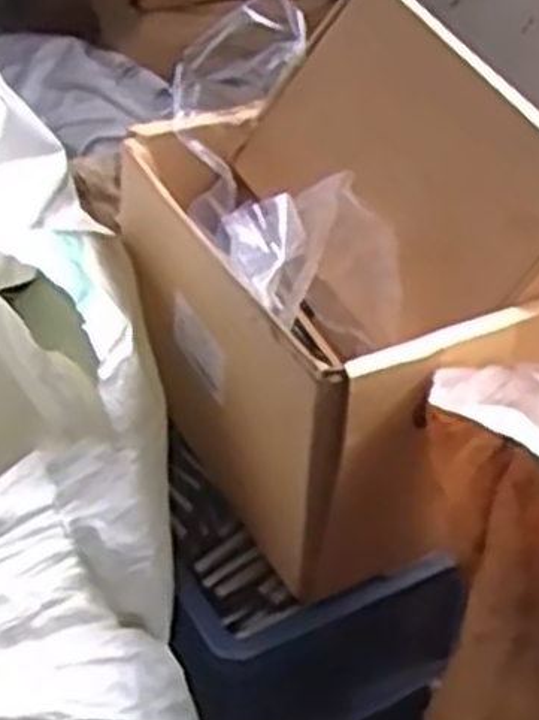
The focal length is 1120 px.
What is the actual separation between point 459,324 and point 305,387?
4.12 inches

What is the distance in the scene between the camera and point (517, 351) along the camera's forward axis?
27.29 inches

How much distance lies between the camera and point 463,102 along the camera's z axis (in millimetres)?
716

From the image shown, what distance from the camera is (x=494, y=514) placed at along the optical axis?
67.0cm

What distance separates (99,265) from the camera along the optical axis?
0.81 meters

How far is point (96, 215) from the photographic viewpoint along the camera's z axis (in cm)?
111.3

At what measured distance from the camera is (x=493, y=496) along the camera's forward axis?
26.34 inches

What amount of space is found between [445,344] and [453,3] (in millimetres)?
850

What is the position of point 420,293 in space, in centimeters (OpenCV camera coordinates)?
(9.6, -4.2, 70.5)

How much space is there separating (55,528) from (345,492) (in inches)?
7.46

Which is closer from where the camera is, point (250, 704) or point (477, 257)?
point (477, 257)

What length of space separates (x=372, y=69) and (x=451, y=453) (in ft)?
0.96

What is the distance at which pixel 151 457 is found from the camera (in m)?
0.76

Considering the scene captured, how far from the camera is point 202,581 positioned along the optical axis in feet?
2.52

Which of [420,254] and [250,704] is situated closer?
[420,254]

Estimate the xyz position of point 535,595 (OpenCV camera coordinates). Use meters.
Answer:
(0.161, 0.142, 0.676)

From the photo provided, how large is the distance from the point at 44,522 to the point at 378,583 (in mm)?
225

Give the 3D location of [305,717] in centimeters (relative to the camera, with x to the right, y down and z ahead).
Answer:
(2.8, 26.0, 83.8)

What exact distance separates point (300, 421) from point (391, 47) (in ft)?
0.96

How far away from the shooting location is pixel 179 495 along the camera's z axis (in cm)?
81.6
